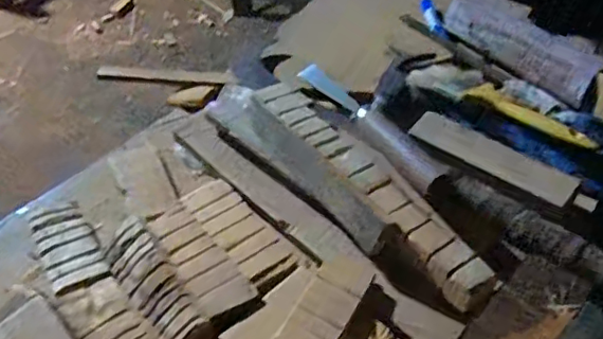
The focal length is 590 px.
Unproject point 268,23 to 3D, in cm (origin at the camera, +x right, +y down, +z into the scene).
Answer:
(-12.2, -53.1, 215.8)

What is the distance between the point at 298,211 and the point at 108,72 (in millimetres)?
346

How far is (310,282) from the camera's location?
0.503 meters

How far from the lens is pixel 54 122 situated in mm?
1776

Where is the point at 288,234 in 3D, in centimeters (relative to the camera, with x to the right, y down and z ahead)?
(-1.3, 6.3, 56.9)

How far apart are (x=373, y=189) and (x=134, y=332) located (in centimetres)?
23.6

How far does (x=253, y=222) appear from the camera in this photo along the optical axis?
22.66 inches

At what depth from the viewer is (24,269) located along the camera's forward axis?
22.06 inches

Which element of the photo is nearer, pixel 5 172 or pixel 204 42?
pixel 5 172

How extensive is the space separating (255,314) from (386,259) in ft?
0.404

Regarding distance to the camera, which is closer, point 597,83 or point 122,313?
point 122,313

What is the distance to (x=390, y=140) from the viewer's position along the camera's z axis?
0.599m

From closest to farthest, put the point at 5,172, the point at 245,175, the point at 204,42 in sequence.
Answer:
the point at 245,175 → the point at 5,172 → the point at 204,42

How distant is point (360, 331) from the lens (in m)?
0.482

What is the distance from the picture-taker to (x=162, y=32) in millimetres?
2208

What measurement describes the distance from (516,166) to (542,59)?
7.36 inches

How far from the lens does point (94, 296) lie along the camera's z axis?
49.0cm

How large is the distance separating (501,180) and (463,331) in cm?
15.6

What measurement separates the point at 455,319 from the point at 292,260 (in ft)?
0.497

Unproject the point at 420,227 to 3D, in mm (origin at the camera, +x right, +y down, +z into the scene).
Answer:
(103, 50, 512)

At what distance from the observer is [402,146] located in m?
0.593

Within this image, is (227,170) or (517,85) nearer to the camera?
(227,170)

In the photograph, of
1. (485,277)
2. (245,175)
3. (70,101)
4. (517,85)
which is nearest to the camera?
(485,277)
